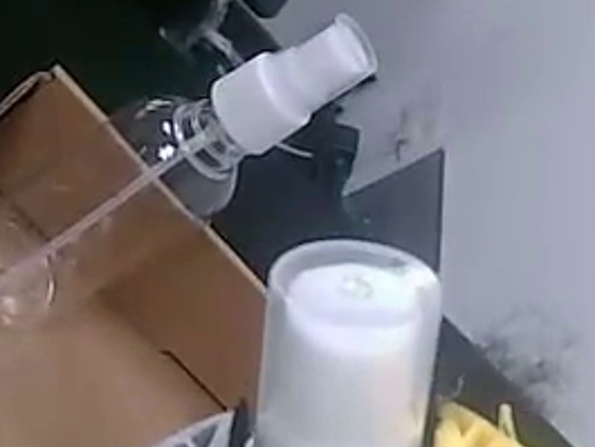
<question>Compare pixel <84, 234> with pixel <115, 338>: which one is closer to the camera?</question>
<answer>Pixel <84, 234>.</answer>
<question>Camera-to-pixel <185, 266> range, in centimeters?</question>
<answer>Approx. 35.6 centimetres.</answer>
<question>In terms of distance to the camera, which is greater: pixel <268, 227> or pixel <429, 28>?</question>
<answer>Pixel <429, 28>.</answer>
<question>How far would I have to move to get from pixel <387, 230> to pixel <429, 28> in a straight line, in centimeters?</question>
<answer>Approx. 34.2 centimetres.</answer>
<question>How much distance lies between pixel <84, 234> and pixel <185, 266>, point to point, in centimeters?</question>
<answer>Approx. 4.9 centimetres.</answer>
